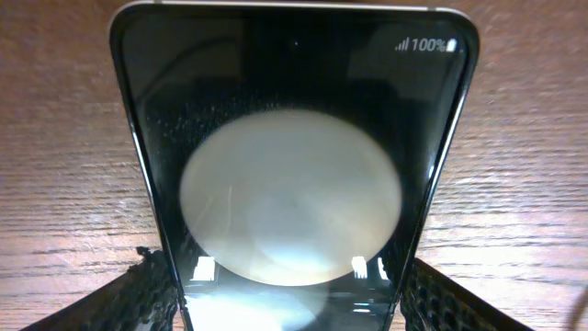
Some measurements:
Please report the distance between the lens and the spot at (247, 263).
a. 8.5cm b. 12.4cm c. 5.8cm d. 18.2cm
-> a
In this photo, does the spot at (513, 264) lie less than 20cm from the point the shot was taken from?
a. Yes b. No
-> a
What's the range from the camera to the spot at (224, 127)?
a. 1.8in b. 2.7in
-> b
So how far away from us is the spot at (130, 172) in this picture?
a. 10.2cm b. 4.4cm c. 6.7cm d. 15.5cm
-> a
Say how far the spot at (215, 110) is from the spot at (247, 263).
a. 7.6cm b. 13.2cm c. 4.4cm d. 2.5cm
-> c
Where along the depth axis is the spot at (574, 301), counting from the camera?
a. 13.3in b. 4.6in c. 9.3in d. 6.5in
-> b
